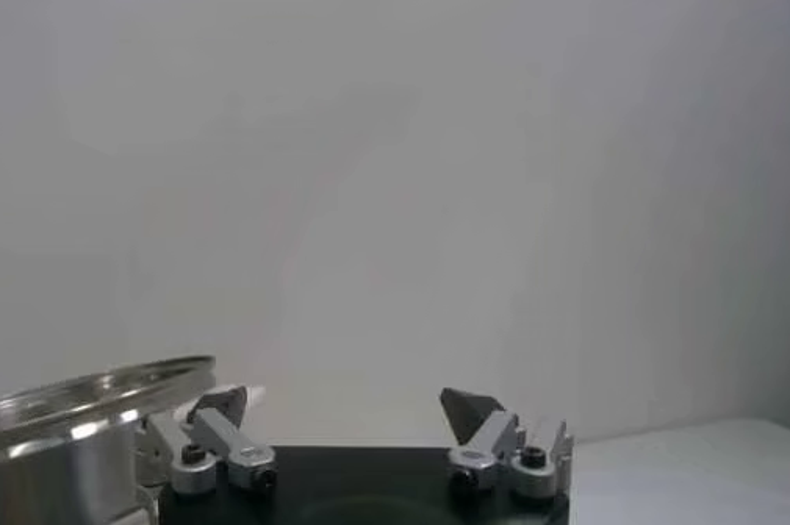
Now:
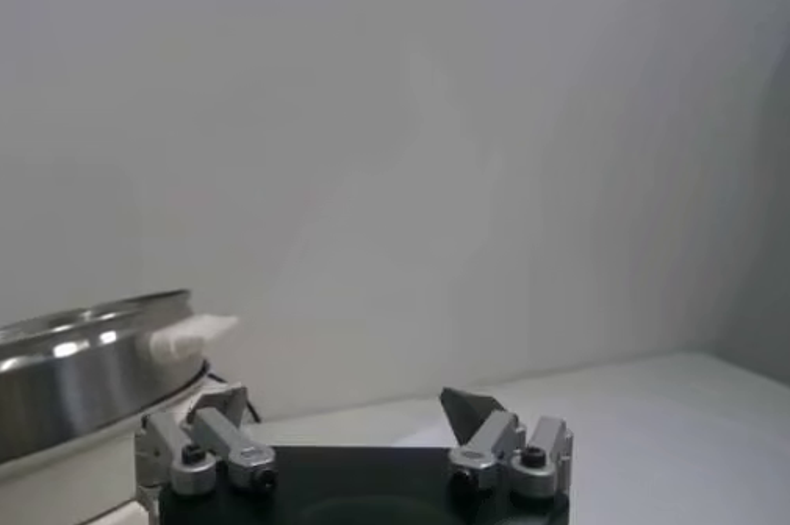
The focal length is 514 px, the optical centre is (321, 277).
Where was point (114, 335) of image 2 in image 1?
[136, 413]
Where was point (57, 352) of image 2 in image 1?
[75, 434]
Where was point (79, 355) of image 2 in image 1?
[98, 436]
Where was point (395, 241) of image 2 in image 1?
[424, 300]
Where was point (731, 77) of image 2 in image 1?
[771, 130]
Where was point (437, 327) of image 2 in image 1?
[470, 390]
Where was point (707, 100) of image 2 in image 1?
[748, 154]
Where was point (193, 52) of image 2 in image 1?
[220, 114]
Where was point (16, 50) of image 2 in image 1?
[47, 115]
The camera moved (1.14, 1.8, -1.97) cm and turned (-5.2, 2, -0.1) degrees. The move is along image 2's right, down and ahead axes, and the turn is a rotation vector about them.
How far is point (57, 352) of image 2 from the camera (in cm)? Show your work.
Same point in image 1: (75, 434)
Lens distortion: small
Corrected for the turn = (75, 434) rotated by (5.2, -2, 0.1) degrees = (58, 386)
Disparity in y = 386 - 352 = 34 px
Pixels from centre = 386 - 277 = 109 px
Depth = (focal length × move down - pixels from centre × move ahead) / disparity = (514 × 1.8 - 109 × (-1.97)) / 34 = (925.2 - (-214.73)) / 34 = 1139.93 / 34 = 33.5 cm
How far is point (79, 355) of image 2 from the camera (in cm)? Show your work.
Same point in image 1: (98, 436)
Lens distortion: small
Corrected for the turn = (98, 436) rotated by (5.2, -2, 0.1) degrees = (82, 388)
Disparity in y = 388 - 355 = 33 px
Pixels from centre = 388 - 277 = 111 px
Depth = (focal length × move down - pixels from centre × move ahead) / disparity = (514 × 1.8 - 111 × (-1.97)) / 33 = (925.2 - (-218.67)) / 33 = 1143.87 / 33 = 34.7 cm
